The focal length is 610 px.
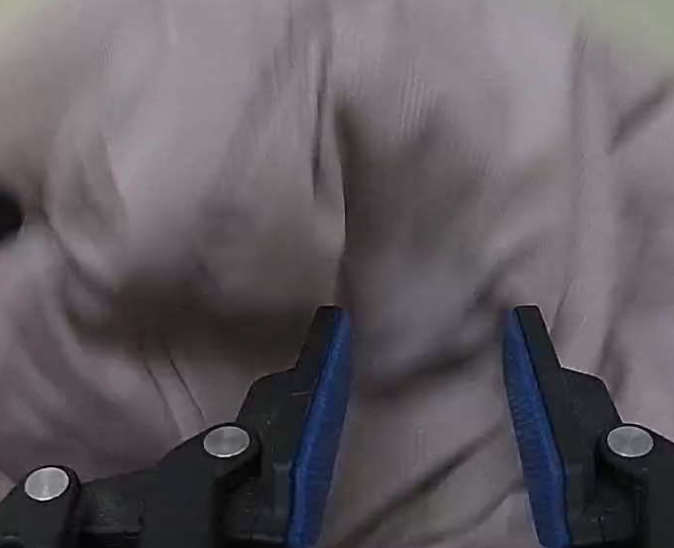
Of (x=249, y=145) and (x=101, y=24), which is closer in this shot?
(x=249, y=145)

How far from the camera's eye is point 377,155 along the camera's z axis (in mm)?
171

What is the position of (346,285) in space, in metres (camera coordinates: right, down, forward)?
(0.003, 0.003, 0.171)

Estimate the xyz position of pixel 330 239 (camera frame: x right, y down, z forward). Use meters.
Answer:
(-0.002, -0.009, 0.168)

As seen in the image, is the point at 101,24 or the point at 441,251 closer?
the point at 441,251

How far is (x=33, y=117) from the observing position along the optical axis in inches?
8.34

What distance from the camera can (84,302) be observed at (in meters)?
0.186

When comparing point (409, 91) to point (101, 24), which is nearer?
point (409, 91)

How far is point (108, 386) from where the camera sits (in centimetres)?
18.0

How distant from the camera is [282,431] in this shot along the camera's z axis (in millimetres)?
92

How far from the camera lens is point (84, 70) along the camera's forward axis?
20.7 centimetres

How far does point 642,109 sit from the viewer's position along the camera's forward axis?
0.706 feet

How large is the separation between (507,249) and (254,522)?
11.2cm

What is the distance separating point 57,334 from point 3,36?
27.2 centimetres

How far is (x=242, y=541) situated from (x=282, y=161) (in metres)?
0.113

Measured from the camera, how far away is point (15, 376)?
0.593 ft

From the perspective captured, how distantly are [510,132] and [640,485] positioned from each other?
0.125m

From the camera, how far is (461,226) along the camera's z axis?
16.7cm

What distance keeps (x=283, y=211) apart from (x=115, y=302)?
0.063 m

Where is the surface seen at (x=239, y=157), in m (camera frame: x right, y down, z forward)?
(-0.027, -0.032, 0.165)

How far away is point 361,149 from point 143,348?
0.092 metres
